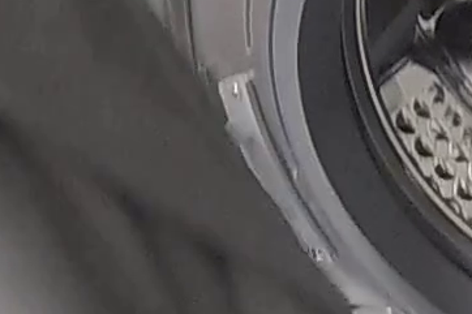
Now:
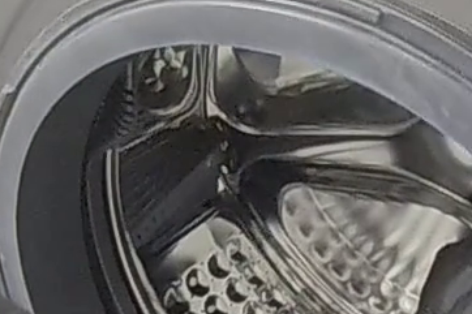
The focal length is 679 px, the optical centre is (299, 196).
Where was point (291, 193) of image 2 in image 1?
out of view
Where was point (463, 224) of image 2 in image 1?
out of view
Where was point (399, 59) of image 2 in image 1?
out of view
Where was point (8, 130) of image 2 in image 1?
out of view
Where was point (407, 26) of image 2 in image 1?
out of view
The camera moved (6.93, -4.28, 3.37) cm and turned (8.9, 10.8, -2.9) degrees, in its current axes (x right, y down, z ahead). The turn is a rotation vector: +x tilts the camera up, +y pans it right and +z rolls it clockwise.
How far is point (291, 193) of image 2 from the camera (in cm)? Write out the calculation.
Match in image 1: out of view, so can't triangulate
Depth ≈ 60.7 cm
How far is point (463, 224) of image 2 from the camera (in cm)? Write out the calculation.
Match in image 1: out of view, so can't triangulate
Depth ≈ 51.7 cm
